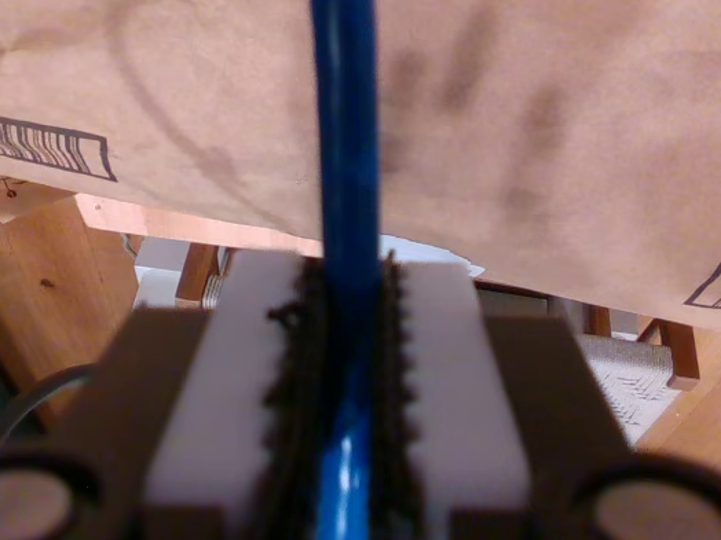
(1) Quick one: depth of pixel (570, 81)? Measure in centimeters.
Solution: Looks like 32 centimeters.
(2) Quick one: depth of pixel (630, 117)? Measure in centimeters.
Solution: Looks like 33 centimeters.
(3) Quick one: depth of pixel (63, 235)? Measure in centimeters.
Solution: Looks like 195 centimeters.
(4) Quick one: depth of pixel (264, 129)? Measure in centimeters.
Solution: Looks like 34 centimeters.
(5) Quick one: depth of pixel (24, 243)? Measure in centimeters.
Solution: Looks like 199 centimeters.
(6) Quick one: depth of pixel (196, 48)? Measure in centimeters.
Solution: Looks like 32 centimeters.
